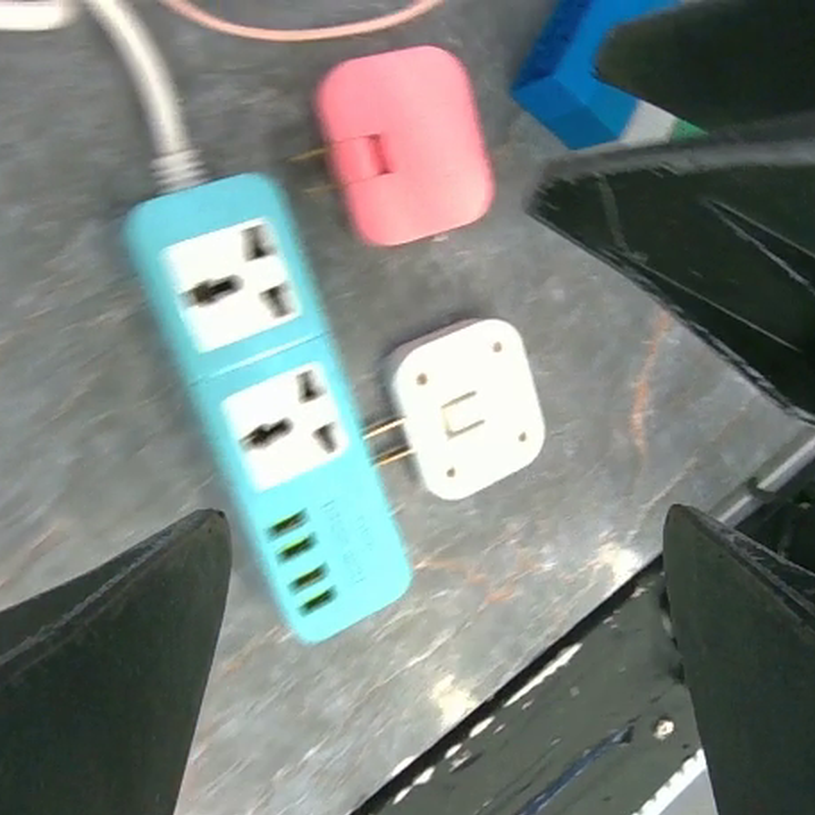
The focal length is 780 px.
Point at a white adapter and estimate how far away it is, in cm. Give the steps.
Position in the image: (460, 385)
Endpoints: (445, 329), (494, 482)
Span in the image = √((494 − 445)² + (482 − 329)²) = 161 px
Real span ≈ 6.7 cm
Depth = focal length × real span ÷ span in the image = 780 × 6.7 ÷ 161 = 32.5 cm
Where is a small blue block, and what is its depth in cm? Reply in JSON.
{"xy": [565, 97], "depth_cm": 29.6}
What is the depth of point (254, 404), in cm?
25.2
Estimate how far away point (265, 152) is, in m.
0.27
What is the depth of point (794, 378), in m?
0.17
